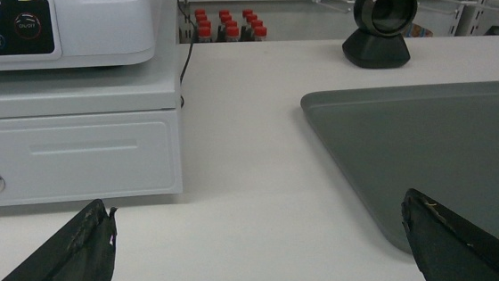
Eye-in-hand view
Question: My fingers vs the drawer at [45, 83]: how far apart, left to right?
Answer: Close to 0.138 m left.

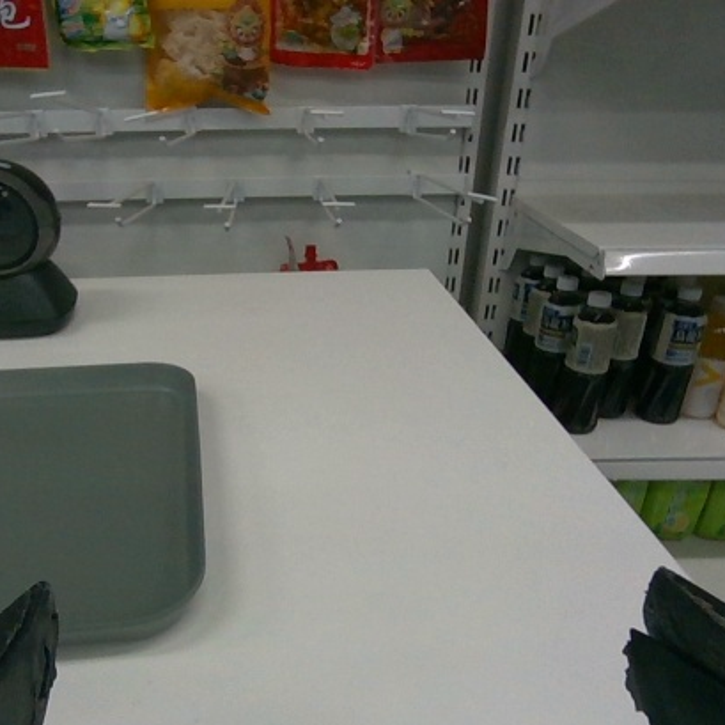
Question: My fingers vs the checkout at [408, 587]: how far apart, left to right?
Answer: Close to 0.049 m right.

